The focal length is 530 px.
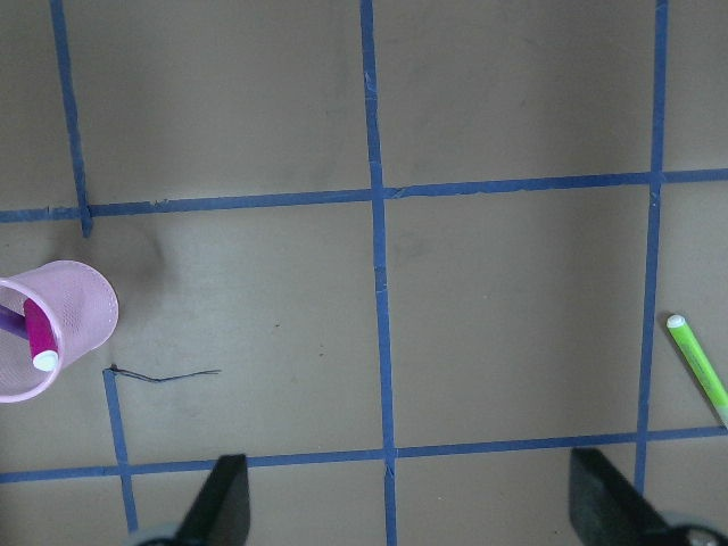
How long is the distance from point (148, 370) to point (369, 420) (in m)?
0.203

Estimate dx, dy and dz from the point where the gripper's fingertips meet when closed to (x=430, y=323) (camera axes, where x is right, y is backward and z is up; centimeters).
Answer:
(4.5, -30.9, 1.3)

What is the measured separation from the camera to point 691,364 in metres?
0.474

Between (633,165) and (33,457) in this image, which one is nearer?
(633,165)

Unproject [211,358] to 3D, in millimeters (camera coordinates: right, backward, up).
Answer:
(-138, -470, -76)

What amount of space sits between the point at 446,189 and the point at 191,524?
0.372m

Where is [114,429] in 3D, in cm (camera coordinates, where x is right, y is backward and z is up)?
(-22.9, -48.1, -14.2)

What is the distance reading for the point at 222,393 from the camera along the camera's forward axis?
47.7 centimetres

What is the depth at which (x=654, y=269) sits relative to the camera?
1.523 ft

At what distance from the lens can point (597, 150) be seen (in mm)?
443

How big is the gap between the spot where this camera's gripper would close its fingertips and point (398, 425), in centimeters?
33.8

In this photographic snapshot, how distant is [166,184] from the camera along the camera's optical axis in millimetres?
440

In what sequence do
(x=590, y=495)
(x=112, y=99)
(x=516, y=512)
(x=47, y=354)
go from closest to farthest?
1. (x=590, y=495)
2. (x=47, y=354)
3. (x=112, y=99)
4. (x=516, y=512)

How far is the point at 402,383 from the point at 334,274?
117 millimetres

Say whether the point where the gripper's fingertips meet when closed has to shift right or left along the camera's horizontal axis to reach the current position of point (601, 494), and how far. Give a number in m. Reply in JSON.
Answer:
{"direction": "right", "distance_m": 0.044}

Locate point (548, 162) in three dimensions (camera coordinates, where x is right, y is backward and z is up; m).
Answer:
(0.153, -0.444, 0.093)

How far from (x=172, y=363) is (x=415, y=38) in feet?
1.132

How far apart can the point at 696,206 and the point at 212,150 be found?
16.30 inches

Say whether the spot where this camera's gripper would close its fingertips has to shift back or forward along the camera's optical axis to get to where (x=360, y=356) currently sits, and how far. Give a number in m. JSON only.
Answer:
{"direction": "forward", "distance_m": 0.313}

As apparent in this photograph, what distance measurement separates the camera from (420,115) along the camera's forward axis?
0.434 meters

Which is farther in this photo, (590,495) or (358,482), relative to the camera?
(358,482)

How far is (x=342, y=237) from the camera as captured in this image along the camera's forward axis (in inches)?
17.80

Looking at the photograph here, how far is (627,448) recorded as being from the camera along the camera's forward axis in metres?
0.497

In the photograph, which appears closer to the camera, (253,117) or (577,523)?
(577,523)

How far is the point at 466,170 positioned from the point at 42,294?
1.094 feet

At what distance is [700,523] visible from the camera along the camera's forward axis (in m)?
0.513

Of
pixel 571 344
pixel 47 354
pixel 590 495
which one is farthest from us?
pixel 571 344
